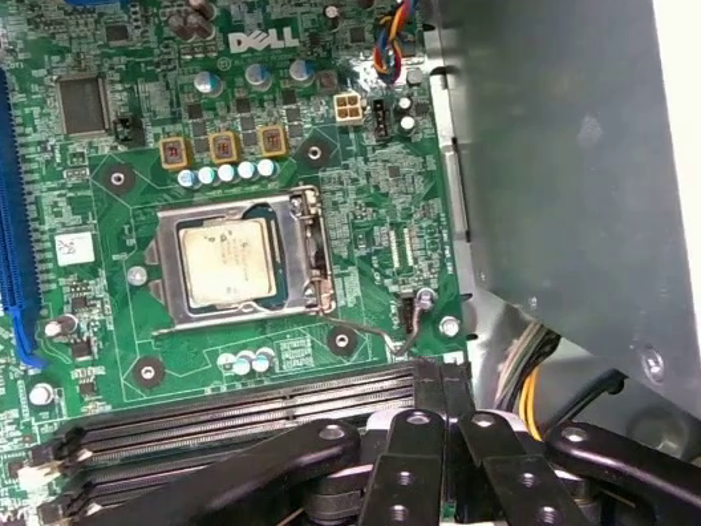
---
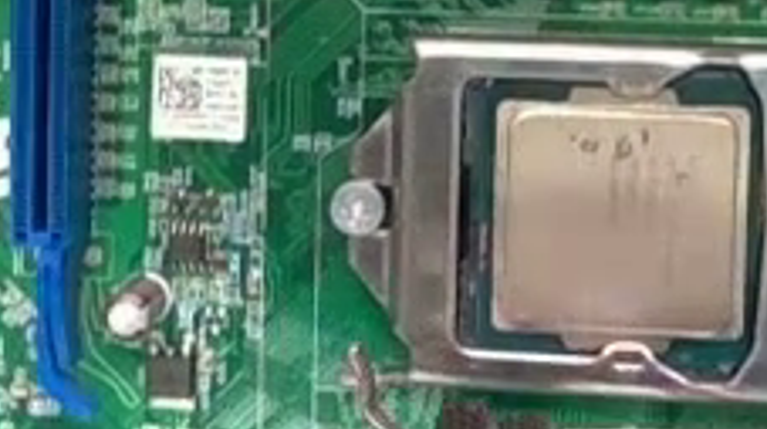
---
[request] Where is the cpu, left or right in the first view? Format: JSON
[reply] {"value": "left"}
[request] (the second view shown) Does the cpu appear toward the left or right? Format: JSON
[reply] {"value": "right"}
